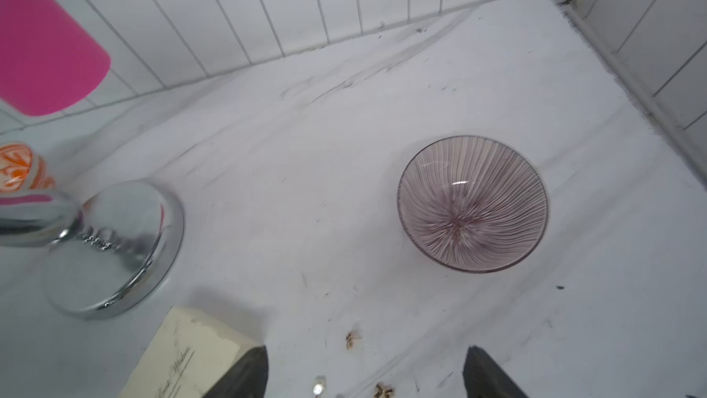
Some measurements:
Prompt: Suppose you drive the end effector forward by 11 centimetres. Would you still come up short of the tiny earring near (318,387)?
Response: nope

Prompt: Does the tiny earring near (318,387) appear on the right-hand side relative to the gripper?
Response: nope

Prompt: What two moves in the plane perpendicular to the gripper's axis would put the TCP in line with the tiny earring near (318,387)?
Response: 4.2 centimetres to the left, then 13.6 centimetres down

